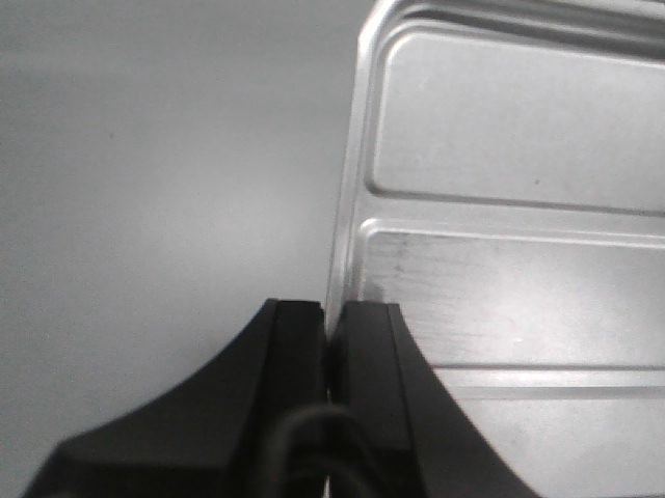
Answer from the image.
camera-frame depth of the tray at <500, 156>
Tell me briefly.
Around 5.4in.
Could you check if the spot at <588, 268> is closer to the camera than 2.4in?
no
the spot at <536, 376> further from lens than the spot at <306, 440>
yes
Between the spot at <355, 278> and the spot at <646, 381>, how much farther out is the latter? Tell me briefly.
Roughly 0.9in farther from the camera.
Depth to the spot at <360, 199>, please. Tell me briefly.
Around 5.2in.
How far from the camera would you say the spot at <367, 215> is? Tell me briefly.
Maybe 5.2in.
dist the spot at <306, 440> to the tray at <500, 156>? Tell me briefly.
About 3.7in, straight-line.
